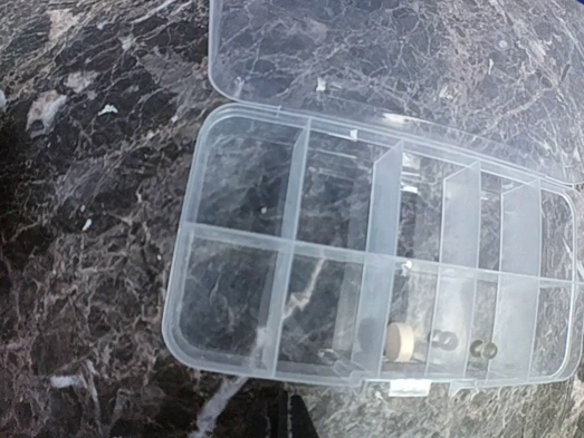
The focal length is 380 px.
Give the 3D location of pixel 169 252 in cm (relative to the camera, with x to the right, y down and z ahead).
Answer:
(-3.3, 0.9, 10.0)

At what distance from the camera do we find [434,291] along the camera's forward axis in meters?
0.109

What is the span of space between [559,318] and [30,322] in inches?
7.04

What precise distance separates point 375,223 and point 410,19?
83mm

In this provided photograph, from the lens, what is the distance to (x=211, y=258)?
10.0 cm

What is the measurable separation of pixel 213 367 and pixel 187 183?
0.051 meters

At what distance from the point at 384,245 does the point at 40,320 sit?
0.102 m

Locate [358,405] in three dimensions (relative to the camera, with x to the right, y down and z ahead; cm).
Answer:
(2.0, 5.4, 10.1)

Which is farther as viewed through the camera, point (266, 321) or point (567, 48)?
point (567, 48)

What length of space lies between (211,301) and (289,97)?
64 millimetres

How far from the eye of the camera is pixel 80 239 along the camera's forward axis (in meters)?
0.096

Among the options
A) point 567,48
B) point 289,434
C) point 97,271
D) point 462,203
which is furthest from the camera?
point 567,48

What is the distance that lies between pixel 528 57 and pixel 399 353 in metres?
0.139

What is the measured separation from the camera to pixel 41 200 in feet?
0.313

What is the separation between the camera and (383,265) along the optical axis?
10.8cm

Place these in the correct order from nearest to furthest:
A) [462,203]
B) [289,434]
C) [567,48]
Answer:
1. [289,434]
2. [462,203]
3. [567,48]

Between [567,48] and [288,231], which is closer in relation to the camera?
[288,231]

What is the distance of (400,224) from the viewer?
0.111 m

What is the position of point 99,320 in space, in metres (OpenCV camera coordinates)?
(-0.052, 0.028, 0.093)

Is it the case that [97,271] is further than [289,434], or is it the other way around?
[97,271]

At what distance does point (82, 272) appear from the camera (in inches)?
3.72

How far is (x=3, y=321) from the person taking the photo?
0.087m

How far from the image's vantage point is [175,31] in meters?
0.111
